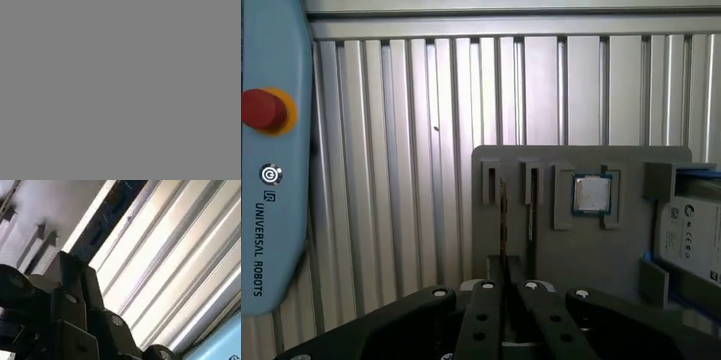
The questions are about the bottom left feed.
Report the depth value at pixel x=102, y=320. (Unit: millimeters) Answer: 116 millimeters.
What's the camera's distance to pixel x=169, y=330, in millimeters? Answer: 322 millimeters.
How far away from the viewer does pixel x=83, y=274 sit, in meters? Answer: 0.144 meters.
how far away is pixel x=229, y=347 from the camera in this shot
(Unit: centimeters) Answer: 29.7 centimeters.
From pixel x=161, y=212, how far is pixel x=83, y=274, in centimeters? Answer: 14.6 centimeters.
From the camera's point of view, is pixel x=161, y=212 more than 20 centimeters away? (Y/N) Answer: Y.
